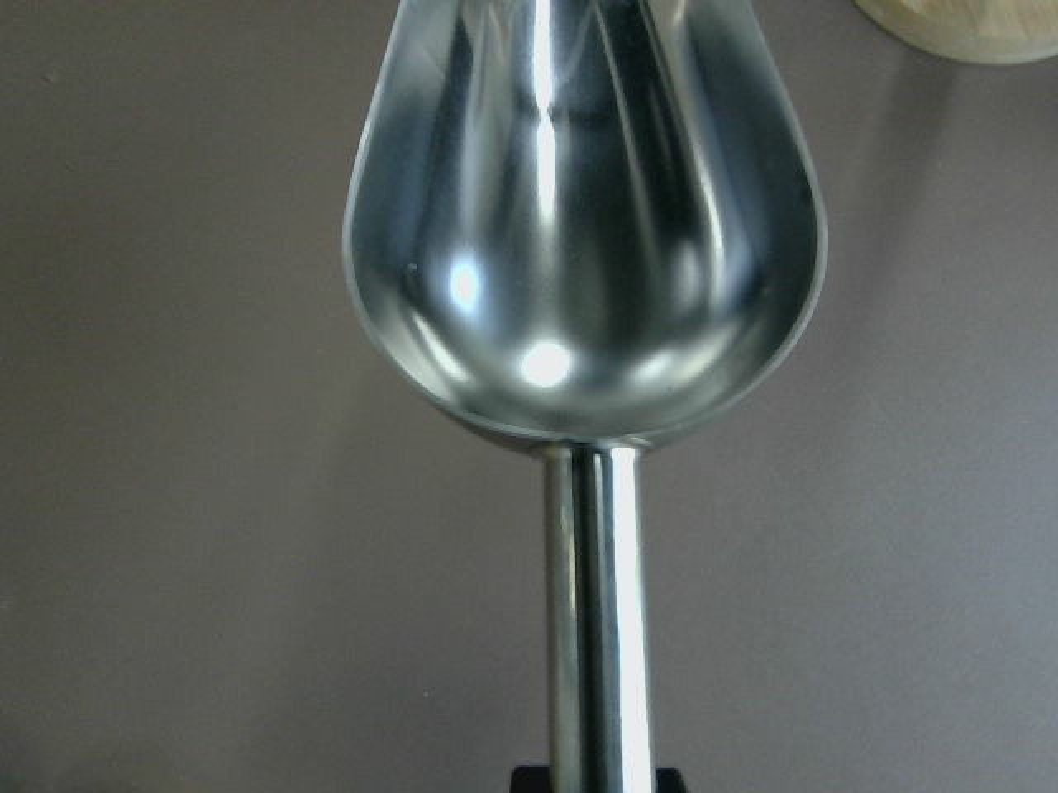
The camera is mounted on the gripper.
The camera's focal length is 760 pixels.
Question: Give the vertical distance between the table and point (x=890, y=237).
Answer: 0.0 cm

